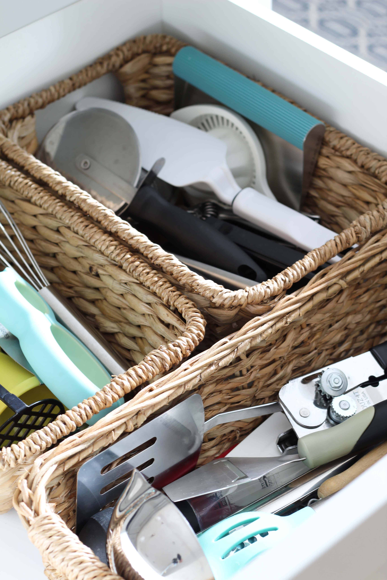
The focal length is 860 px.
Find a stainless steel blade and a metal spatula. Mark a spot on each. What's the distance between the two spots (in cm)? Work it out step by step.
Stainless steel blade: pixel (235, 475), depth ≈ 58.4 cm
Metal spatula: pixel (151, 453), depth ≈ 56.9 cm
Gap across the image ≈ 5.9 cm
Depth gap = 58.4 − 56.9 = 1.5 cm
Total distance = √(gap across the image² + depth gap²) = √(5.9² + 1.5²) = 6.1 cm
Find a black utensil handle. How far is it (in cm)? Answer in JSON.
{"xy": [192, 235], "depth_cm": 67.7}
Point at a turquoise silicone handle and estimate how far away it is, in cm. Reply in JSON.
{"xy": [243, 95], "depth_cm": 74.6}
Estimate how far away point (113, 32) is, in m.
0.780
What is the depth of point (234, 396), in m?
0.620
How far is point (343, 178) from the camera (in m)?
0.730
